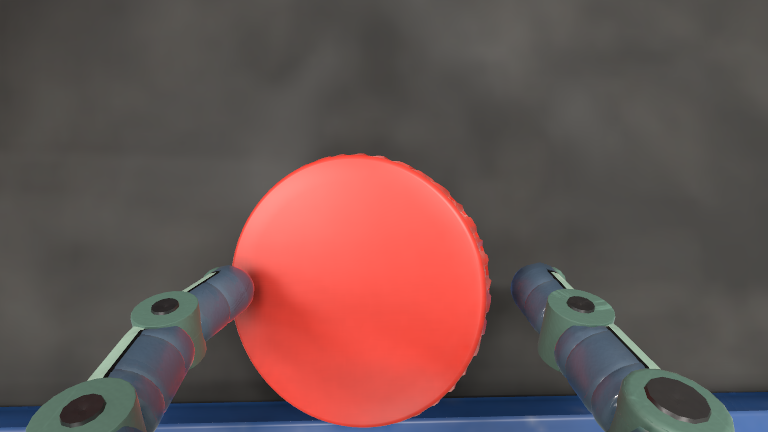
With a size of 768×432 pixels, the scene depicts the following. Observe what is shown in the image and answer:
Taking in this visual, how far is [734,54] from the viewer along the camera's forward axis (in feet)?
0.396

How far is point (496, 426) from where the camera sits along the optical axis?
0.326 feet

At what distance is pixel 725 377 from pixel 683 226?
0.136ft

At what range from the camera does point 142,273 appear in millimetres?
107

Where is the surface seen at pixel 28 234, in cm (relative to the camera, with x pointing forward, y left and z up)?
(10.6, 8.9, -0.5)

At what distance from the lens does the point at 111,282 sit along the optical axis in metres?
0.106

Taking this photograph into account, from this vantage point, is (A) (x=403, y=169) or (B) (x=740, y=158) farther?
(B) (x=740, y=158)

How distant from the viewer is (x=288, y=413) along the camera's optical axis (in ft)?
0.336

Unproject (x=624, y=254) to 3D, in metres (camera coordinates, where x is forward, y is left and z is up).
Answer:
(0.115, -0.065, -0.010)

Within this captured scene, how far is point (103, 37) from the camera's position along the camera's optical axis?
0.364ft

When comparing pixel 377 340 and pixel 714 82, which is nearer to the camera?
pixel 377 340

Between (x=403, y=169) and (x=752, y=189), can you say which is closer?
(x=403, y=169)

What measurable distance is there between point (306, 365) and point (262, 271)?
0.022 m

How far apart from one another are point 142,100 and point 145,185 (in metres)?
0.022

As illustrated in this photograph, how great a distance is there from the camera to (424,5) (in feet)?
0.383

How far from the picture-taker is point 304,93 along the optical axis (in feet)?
0.371

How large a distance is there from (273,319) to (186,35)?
0.258ft

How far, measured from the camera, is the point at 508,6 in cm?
11.8

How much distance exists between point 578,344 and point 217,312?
0.064m

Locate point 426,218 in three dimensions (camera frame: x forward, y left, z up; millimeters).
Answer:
(82, -8, 0)

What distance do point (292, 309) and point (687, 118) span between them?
11.8 cm
